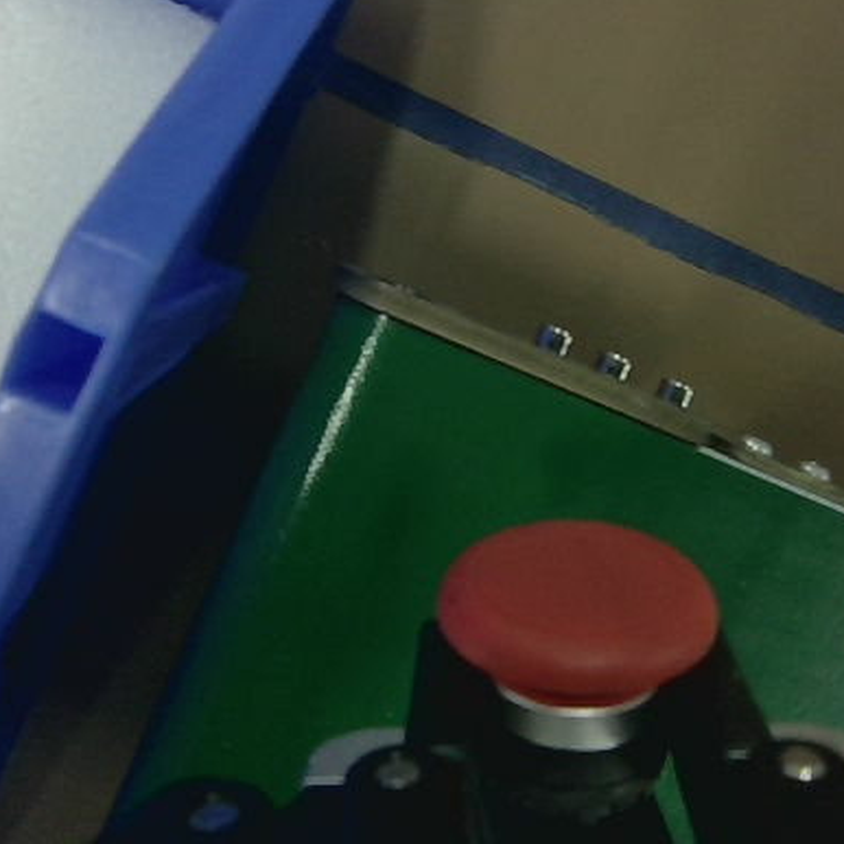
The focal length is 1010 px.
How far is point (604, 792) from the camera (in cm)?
13.7
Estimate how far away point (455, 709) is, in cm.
13.0
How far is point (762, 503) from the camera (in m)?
0.209
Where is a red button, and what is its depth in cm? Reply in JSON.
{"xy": [582, 613], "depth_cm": 14.4}
